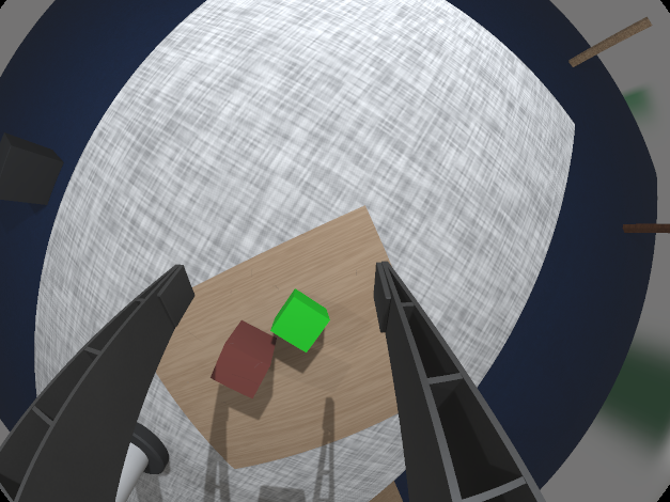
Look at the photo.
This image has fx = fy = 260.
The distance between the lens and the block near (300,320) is 0.19 meters.
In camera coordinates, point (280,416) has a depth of 0.22 meters.
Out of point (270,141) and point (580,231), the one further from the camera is point (580,231).
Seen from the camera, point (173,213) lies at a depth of 0.20 meters.
